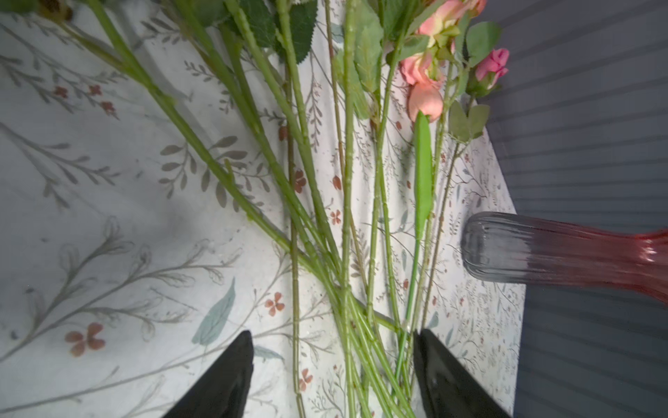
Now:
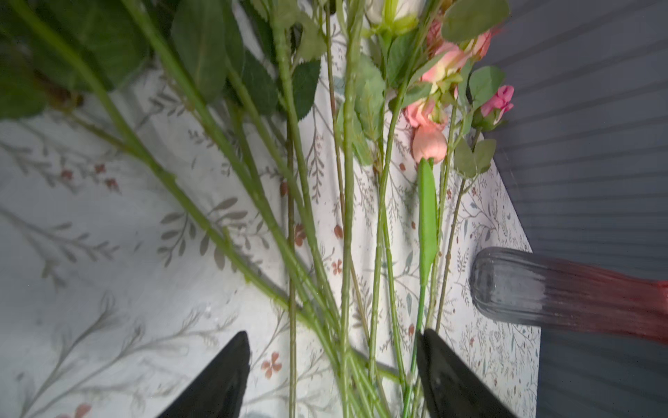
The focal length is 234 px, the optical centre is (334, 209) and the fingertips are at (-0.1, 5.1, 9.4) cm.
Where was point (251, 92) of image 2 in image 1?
[249, 19]
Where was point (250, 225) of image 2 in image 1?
[250, 167]
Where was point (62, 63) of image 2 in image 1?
out of view
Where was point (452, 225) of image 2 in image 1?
[446, 189]
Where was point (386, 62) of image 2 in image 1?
[383, 10]
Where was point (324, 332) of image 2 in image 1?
[326, 275]
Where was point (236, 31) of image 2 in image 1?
out of view
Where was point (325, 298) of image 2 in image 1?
[326, 242]
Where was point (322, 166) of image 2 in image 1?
[320, 115]
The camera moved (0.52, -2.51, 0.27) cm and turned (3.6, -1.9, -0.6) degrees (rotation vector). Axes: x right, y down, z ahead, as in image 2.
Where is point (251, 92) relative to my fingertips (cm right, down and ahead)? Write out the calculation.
Match in image 1: (249, 19)
Lens distortion: small, but non-square pixels can throw off triangulation
Depth ≈ 12.9 cm
Right of the camera ≈ -4.6 cm
Down from the camera ≈ -6.0 cm
Offset = (right, down, depth) - fingertips = (-4.6, -6.0, 12.9) - (-0.1, 5.1, 9.4) = (-4.5, -11.1, 3.5) cm
Is that point where the fingertips would close? no
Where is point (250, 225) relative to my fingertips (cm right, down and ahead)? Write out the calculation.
Match in image 1: (250, 167)
Lens distortion: small, but non-square pixels can throw off triangulation
Depth ≈ 14.4 cm
Right of the camera = (x - centre x) · depth / focal length = (250 - 334) · 14.4 / 234 = -5.2 cm
Down from the camera = (y - centre y) · depth / focal length = (225 - 209) · 14.4 / 234 = 1.0 cm
Offset = (right, down, depth) - fingertips = (-5.2, 1.0, 14.4) - (-0.1, 5.1, 9.4) = (-5.1, -4.1, 5.0) cm
Is that point where the fingertips would close? no
